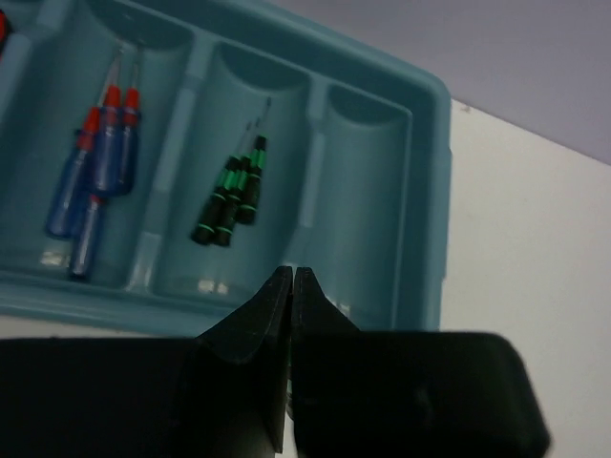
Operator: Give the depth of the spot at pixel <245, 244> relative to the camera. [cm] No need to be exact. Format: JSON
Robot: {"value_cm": 36}
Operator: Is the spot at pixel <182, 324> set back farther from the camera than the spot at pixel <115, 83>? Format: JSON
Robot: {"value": false}
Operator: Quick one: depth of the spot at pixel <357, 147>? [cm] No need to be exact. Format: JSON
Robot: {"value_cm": 44}
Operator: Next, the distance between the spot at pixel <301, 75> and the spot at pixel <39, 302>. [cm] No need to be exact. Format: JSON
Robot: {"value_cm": 30}
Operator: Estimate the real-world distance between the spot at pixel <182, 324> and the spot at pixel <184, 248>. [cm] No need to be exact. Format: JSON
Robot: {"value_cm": 10}
